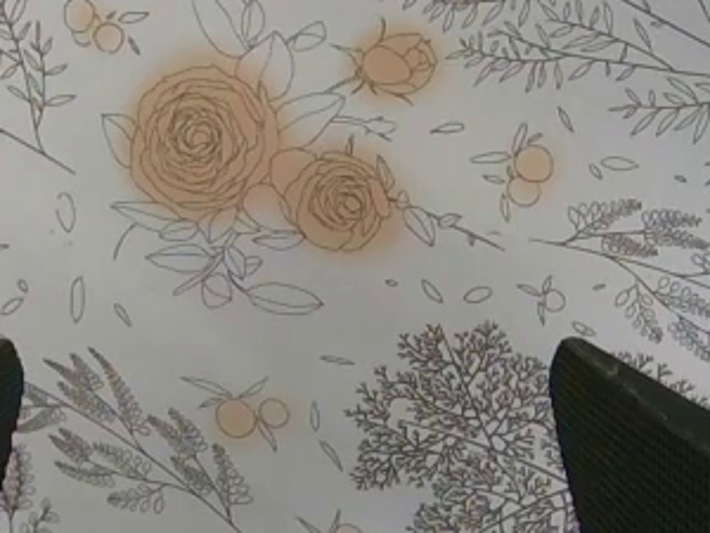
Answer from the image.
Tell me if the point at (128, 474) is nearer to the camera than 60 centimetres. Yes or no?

Yes

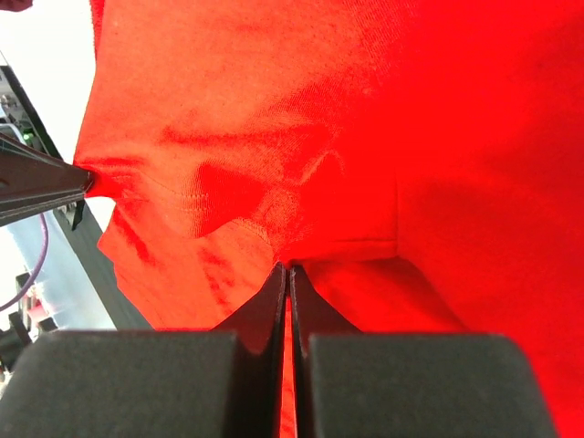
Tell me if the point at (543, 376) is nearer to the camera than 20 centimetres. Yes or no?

Yes

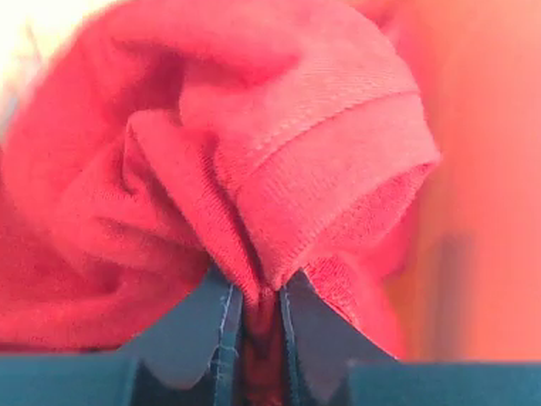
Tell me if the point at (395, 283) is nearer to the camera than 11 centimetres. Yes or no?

No

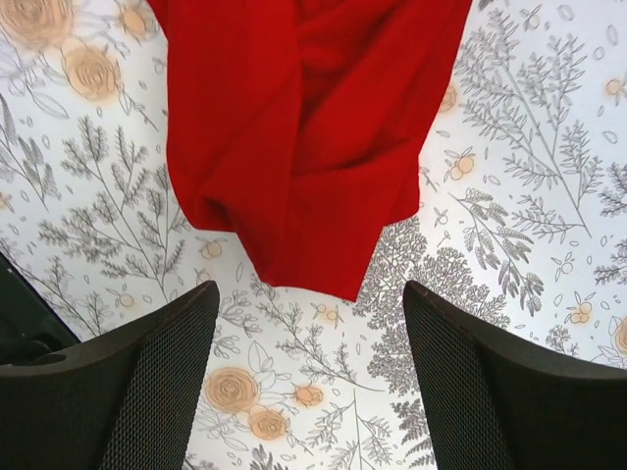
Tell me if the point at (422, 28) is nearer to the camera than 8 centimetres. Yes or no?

No

